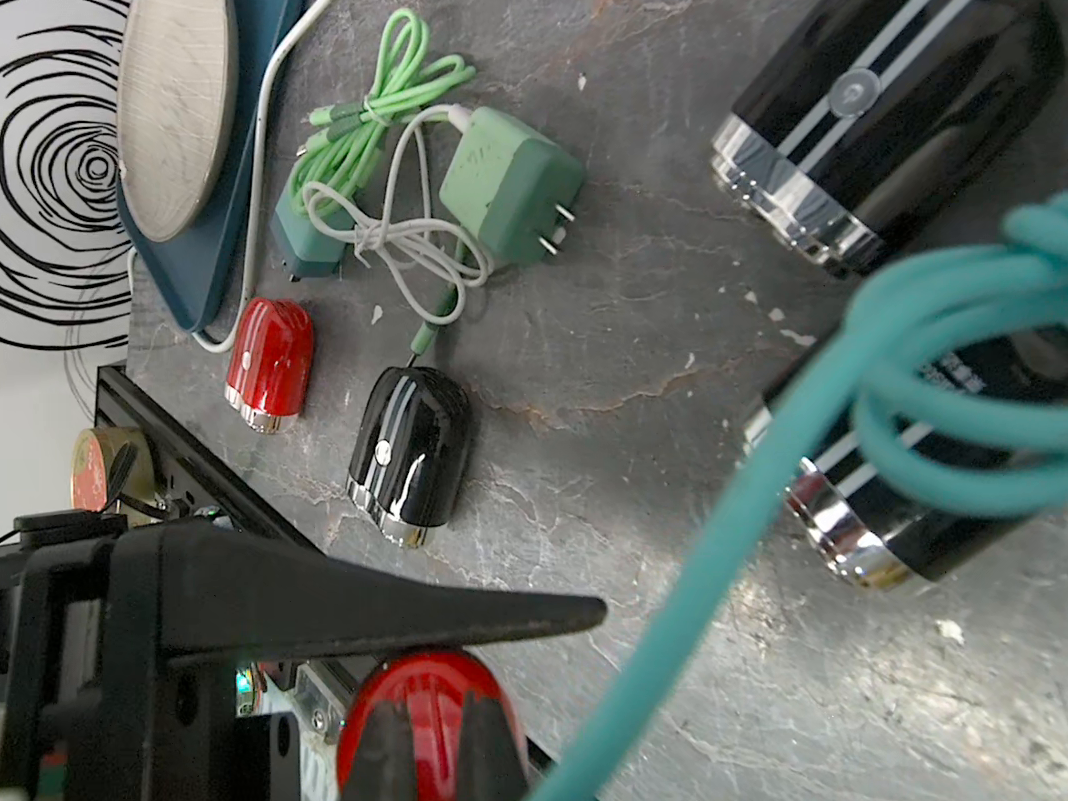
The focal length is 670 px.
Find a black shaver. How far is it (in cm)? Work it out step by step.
Position in the image: (918, 69)
Opposite edges: (808, 16), (972, 175)
Size in the image = √((972 - 808)² + (175 - 16)²) = 228 px
Physical size ≈ 5.2 cm
Depth = focal length · physical size / size in the image = 670 · 5.2 / 228 = 15.3 cm
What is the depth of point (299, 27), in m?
0.371
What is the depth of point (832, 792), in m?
0.193
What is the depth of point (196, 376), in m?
0.515
